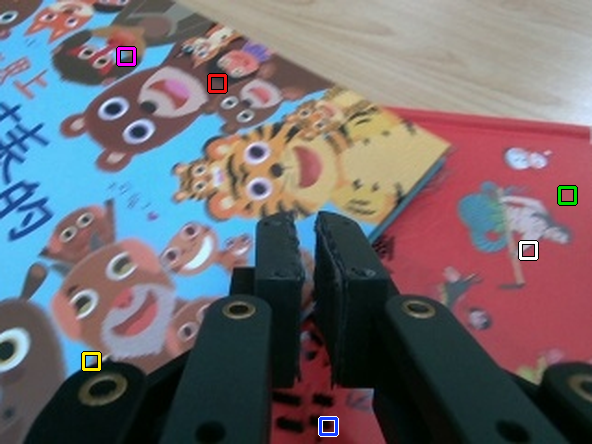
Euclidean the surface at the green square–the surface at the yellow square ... 0.15 m
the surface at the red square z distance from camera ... 0.16 m
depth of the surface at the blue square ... 0.10 m
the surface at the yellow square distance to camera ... 0.09 m
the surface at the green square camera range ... 0.14 m
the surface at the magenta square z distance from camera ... 0.17 m
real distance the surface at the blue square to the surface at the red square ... 0.13 m
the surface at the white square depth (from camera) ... 0.13 m
